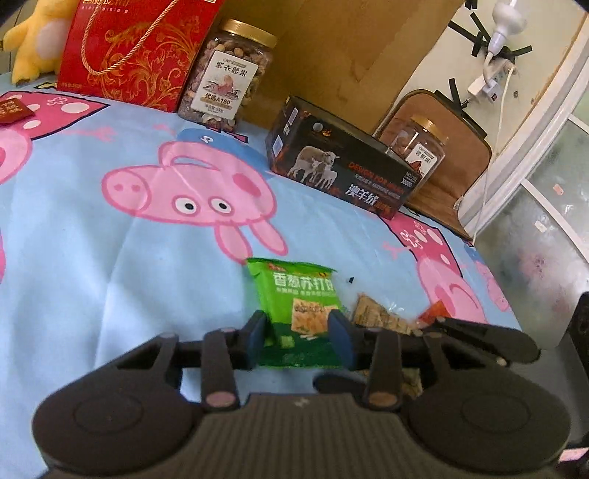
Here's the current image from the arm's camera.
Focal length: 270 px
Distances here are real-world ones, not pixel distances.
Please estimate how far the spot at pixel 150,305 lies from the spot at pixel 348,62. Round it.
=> 51 cm.
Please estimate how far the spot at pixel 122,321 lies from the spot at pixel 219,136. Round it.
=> 28 cm.
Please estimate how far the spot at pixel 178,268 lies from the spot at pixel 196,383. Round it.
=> 7 cm.
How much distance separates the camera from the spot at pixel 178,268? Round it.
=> 16 cm.
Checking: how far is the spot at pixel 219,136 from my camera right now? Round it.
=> 32 cm.
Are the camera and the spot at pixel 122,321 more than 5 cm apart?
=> Yes.
